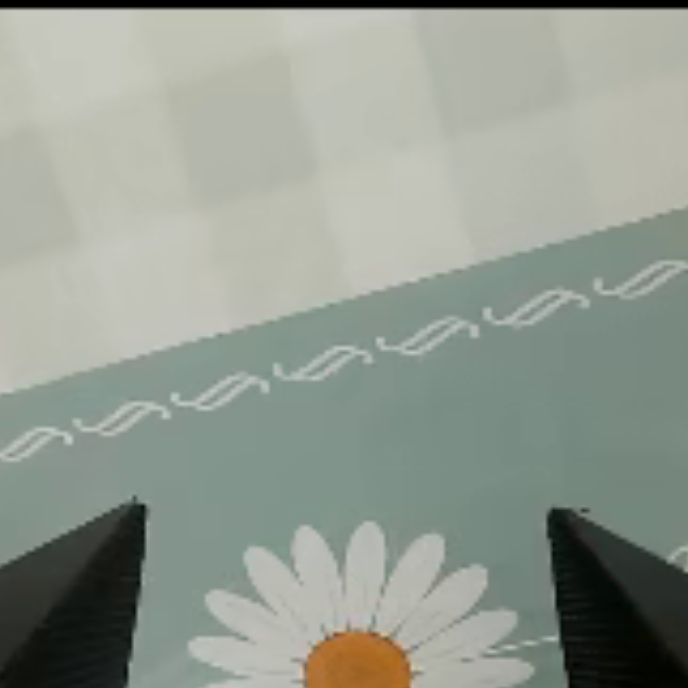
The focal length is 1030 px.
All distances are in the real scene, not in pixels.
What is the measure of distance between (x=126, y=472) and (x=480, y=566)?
0.124 meters

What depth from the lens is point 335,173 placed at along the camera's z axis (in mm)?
317

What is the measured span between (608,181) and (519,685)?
6.93 inches

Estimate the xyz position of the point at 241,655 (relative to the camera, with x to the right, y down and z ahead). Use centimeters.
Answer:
(-3.6, 11.0, 36.0)

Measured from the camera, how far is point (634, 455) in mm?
333

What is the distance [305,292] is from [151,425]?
69 mm

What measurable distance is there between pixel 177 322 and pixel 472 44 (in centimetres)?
12.5

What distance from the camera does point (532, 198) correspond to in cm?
31.5

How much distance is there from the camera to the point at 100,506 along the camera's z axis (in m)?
0.348

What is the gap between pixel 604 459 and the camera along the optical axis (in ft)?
1.096

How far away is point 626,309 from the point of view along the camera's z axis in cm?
32.2

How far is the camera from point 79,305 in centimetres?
33.3

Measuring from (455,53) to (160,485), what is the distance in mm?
169

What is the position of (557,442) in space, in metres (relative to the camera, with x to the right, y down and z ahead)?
(0.070, 0.032, 0.334)

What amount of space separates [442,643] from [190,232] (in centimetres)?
16.4

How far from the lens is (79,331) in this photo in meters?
0.335

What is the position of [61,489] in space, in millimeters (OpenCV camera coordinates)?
(-96, 50, 349)

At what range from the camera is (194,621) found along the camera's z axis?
358 mm
